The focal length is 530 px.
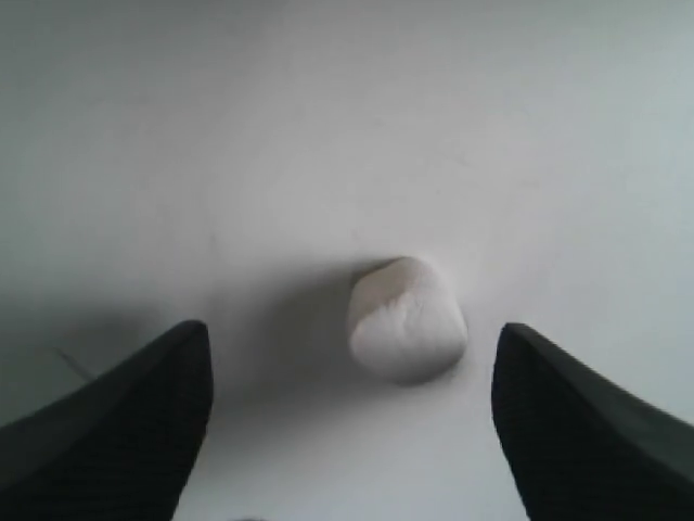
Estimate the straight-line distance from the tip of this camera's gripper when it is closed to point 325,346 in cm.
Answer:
1.6

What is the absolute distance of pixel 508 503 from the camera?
0.14m

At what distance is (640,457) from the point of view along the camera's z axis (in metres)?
0.07

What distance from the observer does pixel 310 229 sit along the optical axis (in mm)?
128

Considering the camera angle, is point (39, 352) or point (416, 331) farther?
point (39, 352)

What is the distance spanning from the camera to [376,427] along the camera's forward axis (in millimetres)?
137

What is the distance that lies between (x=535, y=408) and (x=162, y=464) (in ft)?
0.22

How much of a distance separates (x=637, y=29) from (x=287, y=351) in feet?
0.35

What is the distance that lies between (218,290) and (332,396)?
0.04m

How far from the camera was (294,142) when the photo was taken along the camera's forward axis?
0.12m

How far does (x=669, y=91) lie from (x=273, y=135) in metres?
0.09

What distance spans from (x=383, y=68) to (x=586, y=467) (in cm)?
8.6

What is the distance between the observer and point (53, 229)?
0.426 feet

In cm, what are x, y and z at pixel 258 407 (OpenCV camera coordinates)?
(-2.2, 4.3, 13.7)

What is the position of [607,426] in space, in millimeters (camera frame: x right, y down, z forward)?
(36, 26, 75)

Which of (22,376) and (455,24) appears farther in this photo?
(22,376)

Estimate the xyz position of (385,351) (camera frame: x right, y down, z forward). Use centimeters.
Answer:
(0.9, 2.4, 11.5)

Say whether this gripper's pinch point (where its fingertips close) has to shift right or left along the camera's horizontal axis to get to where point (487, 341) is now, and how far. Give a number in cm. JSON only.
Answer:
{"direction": "right", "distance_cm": 3.3}

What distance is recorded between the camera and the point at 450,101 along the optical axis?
0.396ft

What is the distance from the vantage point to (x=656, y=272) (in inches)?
4.97

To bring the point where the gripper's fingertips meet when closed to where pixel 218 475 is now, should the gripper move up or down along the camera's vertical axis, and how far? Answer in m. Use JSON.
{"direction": "down", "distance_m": 0.028}

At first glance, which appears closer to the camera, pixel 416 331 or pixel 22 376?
pixel 416 331

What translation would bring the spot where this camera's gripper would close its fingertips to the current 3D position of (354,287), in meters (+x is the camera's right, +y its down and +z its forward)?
(0.000, -0.022, 0.009)

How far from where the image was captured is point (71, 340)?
0.444 ft

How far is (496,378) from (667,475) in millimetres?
59
